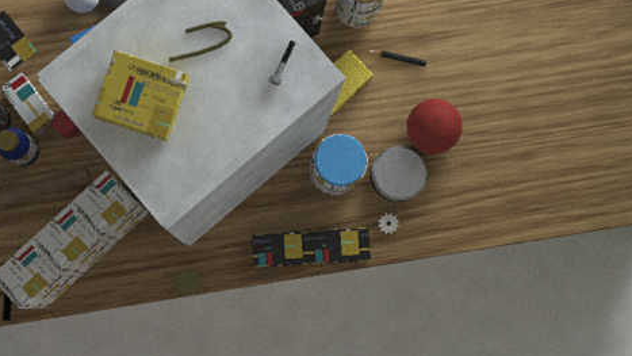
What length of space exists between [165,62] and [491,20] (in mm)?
626

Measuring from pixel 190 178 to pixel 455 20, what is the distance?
0.614m

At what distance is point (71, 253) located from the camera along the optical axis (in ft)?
4.070

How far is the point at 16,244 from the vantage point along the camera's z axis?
1.402 metres

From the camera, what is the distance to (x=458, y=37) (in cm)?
149.0

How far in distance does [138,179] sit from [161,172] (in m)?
0.028

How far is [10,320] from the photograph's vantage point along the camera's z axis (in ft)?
4.495

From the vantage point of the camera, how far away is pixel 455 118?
1.399 m

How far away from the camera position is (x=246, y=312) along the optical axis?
2.129 meters

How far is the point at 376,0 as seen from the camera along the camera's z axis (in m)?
1.365

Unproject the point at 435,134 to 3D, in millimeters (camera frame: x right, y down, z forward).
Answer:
(177, -64, 1391)

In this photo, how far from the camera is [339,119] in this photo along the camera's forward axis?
1.460 metres

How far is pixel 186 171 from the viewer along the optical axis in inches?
42.10

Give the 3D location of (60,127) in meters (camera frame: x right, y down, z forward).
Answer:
(-0.386, -0.076, 1.384)

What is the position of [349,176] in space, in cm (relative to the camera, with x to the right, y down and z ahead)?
(4.9, -0.2, 134.5)

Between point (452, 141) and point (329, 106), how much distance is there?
0.875 ft
